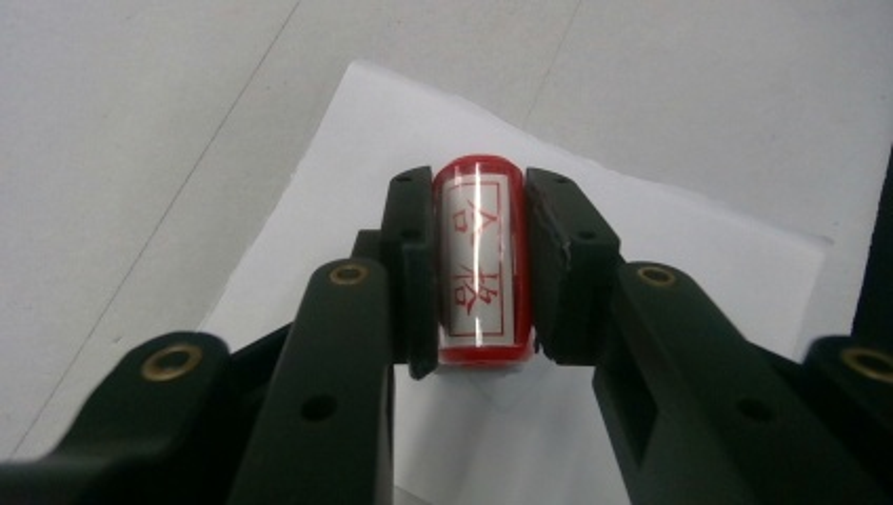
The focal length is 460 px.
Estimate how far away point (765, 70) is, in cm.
15.2
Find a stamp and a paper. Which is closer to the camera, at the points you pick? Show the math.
Stamp: pixel (481, 261), depth ≈ 10.2 cm
Paper: pixel (672, 253), depth ≈ 13.4 cm
Depths: 10.2 < 13.4
Closer to the camera: stamp
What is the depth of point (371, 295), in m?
0.075
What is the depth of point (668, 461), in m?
0.061
